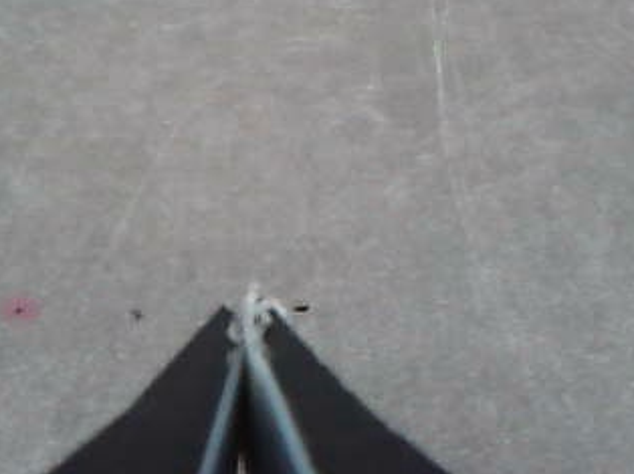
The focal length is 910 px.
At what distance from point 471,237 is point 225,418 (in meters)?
0.243

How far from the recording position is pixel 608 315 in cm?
30.9

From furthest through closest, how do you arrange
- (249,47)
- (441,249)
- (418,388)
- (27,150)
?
(249,47) > (27,150) > (441,249) > (418,388)

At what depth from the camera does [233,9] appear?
1.513ft

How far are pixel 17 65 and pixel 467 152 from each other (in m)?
0.204

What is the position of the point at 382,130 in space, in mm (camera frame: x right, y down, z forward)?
(28, -45, 383)

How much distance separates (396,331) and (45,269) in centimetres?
11.8

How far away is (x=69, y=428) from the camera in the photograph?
0.255 meters

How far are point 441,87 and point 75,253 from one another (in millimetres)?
189

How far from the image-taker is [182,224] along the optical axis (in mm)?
326

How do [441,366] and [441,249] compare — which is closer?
[441,366]

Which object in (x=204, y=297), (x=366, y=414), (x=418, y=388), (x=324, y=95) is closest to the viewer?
(x=366, y=414)

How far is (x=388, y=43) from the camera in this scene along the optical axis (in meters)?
0.443

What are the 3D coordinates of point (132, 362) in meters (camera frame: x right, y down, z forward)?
(-0.056, 0.038, 0.275)

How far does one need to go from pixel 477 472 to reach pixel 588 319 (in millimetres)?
76

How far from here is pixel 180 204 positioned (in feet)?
1.096

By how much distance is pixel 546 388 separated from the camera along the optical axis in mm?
283

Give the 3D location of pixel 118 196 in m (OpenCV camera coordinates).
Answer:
(-0.074, -0.015, 0.335)

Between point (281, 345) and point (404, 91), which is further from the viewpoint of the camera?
point (404, 91)

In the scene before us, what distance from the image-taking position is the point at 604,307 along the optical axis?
1.024 ft

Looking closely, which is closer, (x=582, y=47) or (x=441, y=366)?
(x=441, y=366)

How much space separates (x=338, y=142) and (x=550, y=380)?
5.31 inches

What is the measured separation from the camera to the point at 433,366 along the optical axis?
0.936 ft
